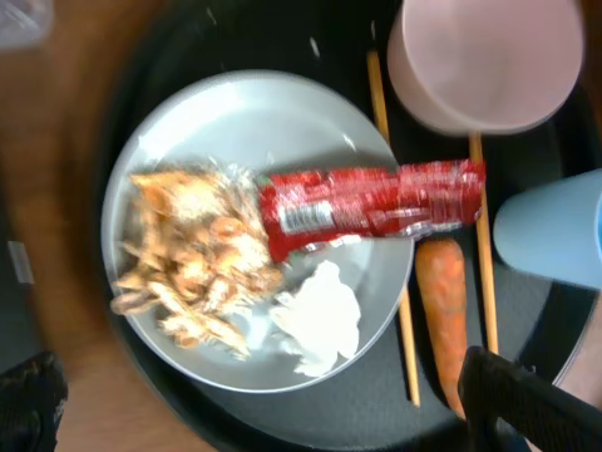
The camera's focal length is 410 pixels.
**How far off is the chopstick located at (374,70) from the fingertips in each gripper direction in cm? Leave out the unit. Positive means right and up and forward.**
+7.4, +4.6, +22.5

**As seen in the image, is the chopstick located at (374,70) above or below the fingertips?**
above

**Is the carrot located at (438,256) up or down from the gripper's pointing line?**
down

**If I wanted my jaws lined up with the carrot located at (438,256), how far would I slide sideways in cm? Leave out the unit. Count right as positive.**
+11.0

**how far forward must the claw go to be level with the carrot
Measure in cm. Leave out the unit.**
15.4

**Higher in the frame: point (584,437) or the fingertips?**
the fingertips

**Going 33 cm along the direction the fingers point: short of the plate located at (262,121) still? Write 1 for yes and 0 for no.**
0

